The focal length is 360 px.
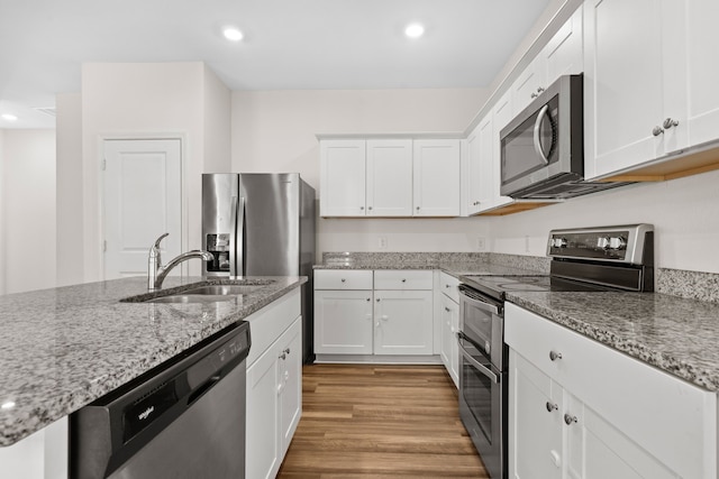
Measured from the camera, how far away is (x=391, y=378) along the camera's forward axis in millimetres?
2924

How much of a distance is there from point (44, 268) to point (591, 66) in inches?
261

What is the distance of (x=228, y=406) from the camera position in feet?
3.33

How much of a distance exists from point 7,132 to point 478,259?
663 centimetres

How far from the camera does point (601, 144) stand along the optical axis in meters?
1.37

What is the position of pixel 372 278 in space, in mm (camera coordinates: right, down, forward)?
(116, 354, 3236)

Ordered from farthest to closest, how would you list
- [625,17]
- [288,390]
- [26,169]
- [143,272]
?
[26,169] > [143,272] > [288,390] > [625,17]

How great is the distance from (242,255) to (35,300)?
178cm

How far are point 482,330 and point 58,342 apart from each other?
159 centimetres

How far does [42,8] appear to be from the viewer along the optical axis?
258 cm

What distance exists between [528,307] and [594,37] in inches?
42.6

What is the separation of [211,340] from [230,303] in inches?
8.5

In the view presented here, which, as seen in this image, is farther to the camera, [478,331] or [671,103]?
[478,331]

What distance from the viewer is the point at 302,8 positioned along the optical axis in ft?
8.30

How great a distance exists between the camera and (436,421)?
2.22m

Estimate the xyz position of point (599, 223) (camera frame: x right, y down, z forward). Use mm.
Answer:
(1279, -84, 1918)

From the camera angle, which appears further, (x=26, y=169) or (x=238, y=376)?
(x=26, y=169)

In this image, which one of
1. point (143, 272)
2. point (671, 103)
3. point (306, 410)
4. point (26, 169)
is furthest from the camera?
point (26, 169)

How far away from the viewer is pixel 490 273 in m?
2.54

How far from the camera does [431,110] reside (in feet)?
12.6

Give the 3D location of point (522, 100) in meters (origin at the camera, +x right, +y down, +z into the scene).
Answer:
(0.96, -0.82, 2.11)

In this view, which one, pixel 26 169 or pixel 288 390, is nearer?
pixel 288 390

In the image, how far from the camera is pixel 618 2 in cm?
126
